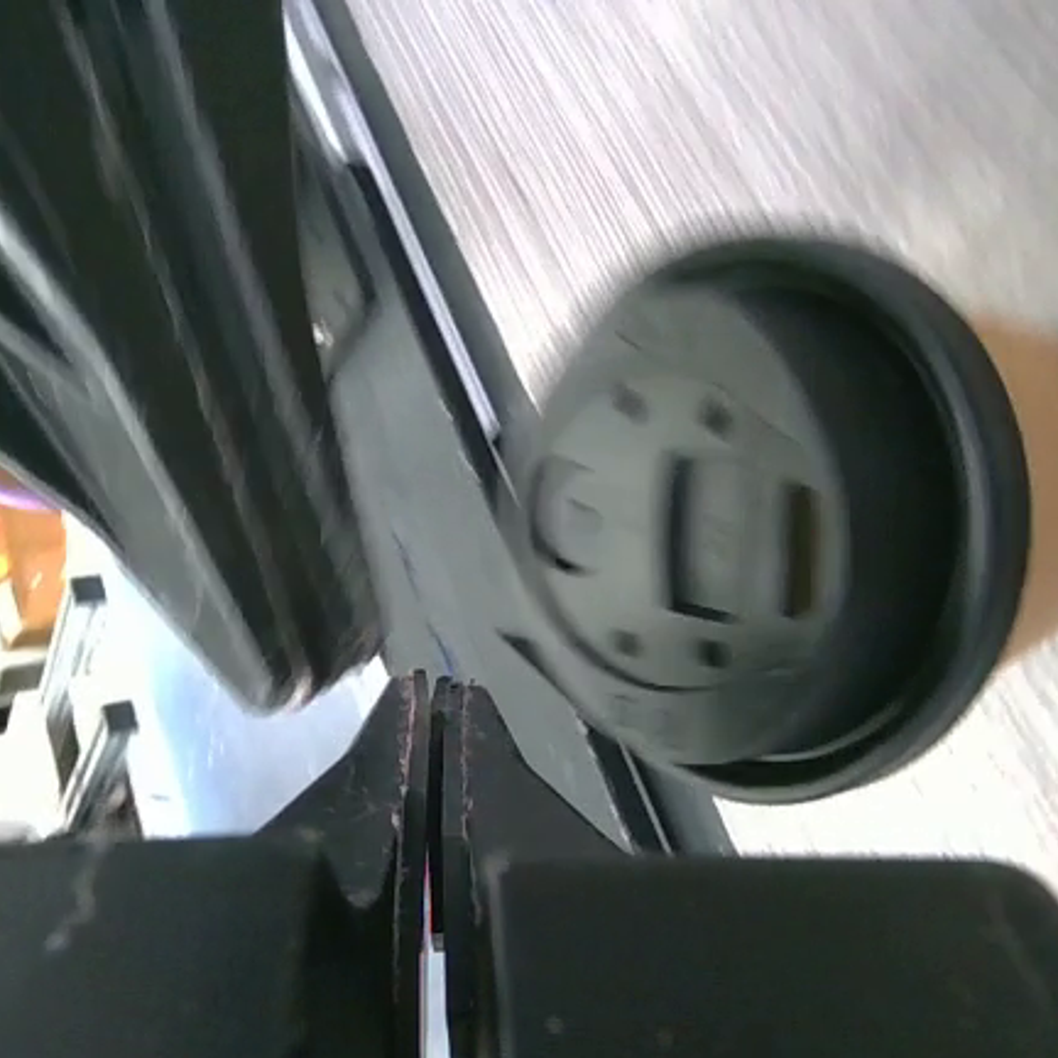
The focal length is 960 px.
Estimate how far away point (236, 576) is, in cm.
9.1
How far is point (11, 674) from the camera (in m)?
3.717
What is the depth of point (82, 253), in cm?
7.7
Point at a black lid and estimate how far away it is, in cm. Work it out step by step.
Location: (770, 527)
Opposite edges: (621, 736), (940, 299)
Span in the image = √((940 − 621)² + (736 − 299)²) = 541 px
True span ≈ 7.6 cm
Depth = focal length × true span / span in the image = 960 × 7.6 / 541 = 13.5 cm
